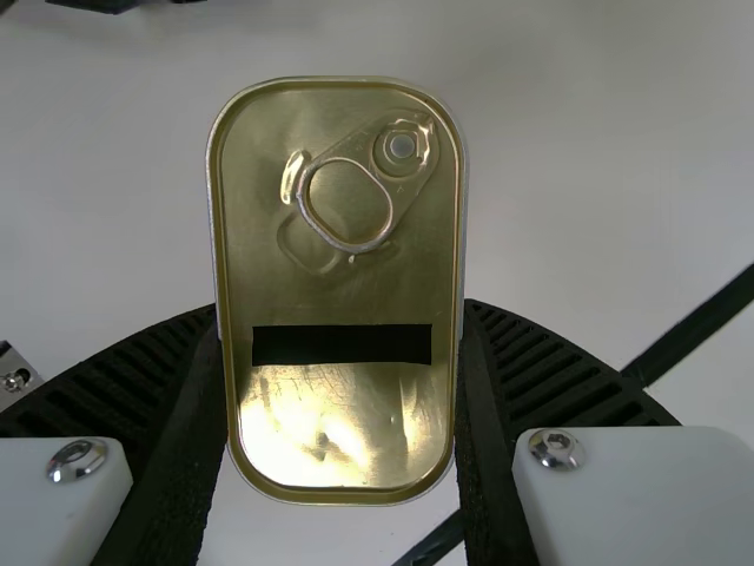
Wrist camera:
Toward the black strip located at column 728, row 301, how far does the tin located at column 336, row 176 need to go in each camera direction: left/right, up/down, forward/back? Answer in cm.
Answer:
21.6 cm right, 3.3 cm down, 17.6 cm forward
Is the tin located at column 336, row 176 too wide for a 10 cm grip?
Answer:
Nope
